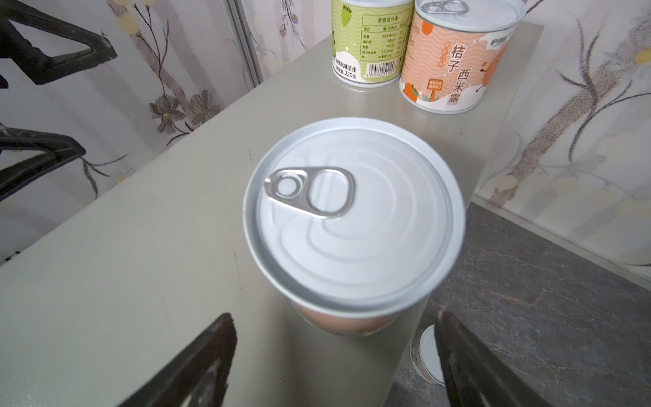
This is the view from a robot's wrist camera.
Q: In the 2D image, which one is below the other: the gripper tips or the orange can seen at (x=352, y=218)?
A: the gripper tips
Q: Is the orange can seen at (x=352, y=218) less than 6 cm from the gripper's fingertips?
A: yes
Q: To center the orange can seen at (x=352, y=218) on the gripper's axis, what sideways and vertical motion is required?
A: 0.8 cm right, 4.1 cm up
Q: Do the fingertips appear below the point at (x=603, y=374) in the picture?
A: no
